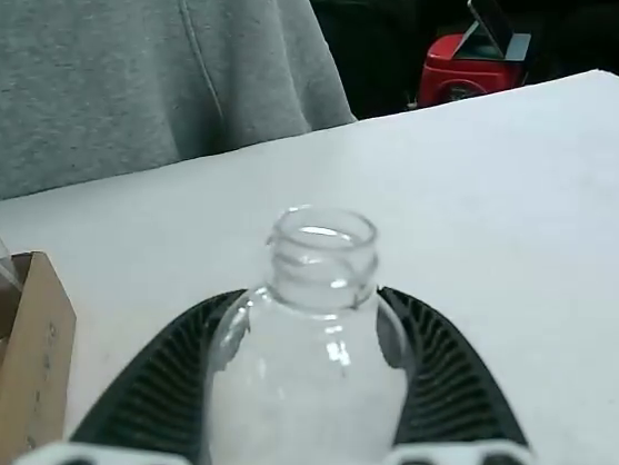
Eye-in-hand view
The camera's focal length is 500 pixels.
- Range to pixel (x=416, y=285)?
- Estimated at 30 centimetres.
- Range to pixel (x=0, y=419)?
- Estimated at 18 centimetres.
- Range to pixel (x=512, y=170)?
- Estimated at 40 centimetres.
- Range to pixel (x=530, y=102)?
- Estimated at 51 centimetres.
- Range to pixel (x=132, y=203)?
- Estimated at 41 centimetres.
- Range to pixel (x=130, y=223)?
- Estimated at 39 centimetres.
